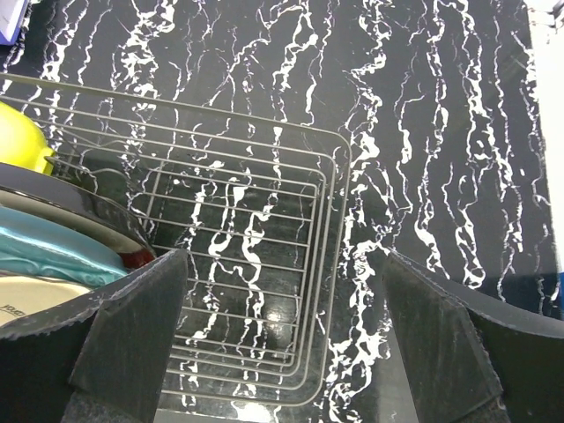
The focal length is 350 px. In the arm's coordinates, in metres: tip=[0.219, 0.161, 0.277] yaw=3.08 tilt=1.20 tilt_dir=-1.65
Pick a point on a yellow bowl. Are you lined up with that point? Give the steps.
Yellow bowl: pixel (24, 149)
Spot straight below the gripper: (273, 305)
Gap right in the image: about -0.244 m
Gap up in the image: about 0.139 m
Image right, in the arm's axes = (cos(yaw), sin(yaw)) = (cos(3.08), sin(3.08)) = (-0.998, 0.062)
Image up, in the arm's axes = (-sin(yaw), cos(yaw)) = (-0.062, -0.998)
Move = gap right * image right + gap up * image up = -0.244 * (-0.998, 0.062) + 0.139 * (-0.062, -0.998) = (0.235, -0.154) m
Target = tip + move = (0.219, 0.161) + (0.235, -0.154) = (0.454, 0.007) m
Distance to move = sqrt(0.235^2 + (-0.154)^2) = 0.281 m
Lined up (within 0.02 m)? 0.281 >= 0.02, so no
